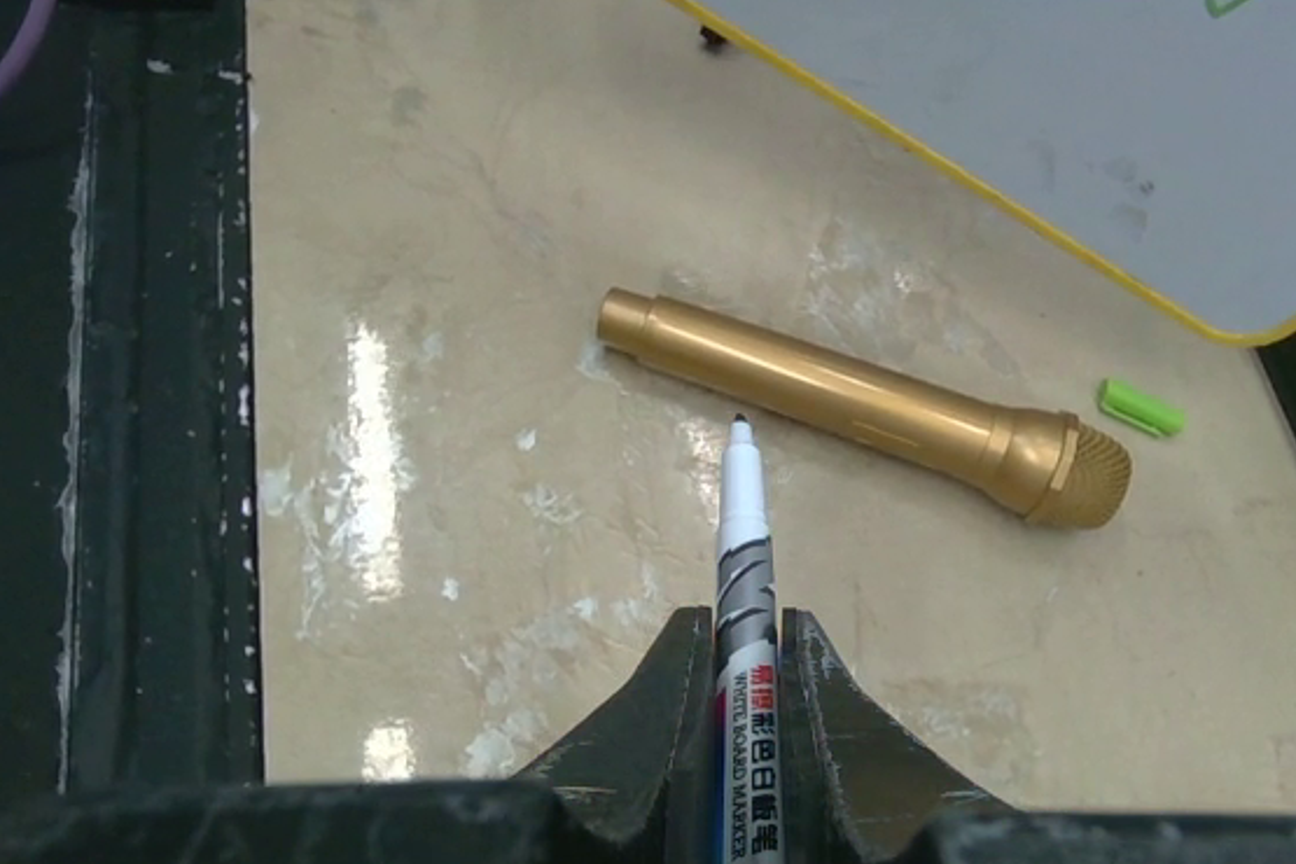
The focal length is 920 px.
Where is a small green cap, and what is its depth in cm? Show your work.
Pixel: (1143, 412)
Edges: (1101, 391), (1181, 429)
Size in pixels = √((1181 − 1101)² + (429 − 391)²) = 89 px
Real size ≈ 4.3 cm
Depth = focal length × real size / size in pixels = 920 × 4.3 / 89 = 44.4 cm
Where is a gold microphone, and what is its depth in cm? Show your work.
Pixel: (1044, 465)
Edges: (604, 339), (1127, 489)
Size in pixels = √((1127 − 604)² + (489 − 339)²) = 544 px
Real size ≈ 22.8 cm
Depth = focal length × real size / size in pixels = 920 × 22.8 / 544 = 38.6 cm
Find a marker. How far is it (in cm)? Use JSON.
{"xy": [753, 846], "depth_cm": 10.3}
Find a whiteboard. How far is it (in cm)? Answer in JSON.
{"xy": [1241, 122], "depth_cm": 31.2}
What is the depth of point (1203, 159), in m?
0.328
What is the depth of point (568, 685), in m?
0.360
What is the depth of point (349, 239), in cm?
40.6
